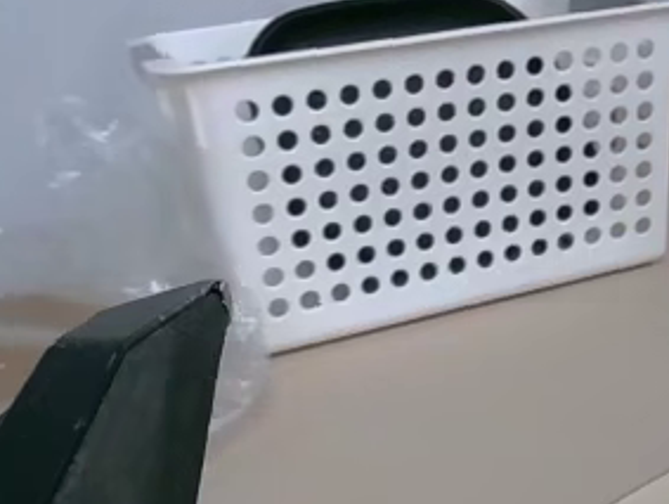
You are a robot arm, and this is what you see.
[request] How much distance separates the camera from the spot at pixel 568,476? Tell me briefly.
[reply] About 29.9 cm.
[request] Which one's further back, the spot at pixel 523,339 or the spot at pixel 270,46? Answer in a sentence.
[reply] The spot at pixel 270,46 lies farther out.
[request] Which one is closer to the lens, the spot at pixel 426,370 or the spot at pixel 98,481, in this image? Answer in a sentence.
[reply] The spot at pixel 98,481 sits closer.
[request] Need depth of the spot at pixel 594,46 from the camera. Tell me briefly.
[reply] 41.7 cm from the camera.
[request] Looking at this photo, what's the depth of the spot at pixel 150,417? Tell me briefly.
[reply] Roughly 8.2 cm.
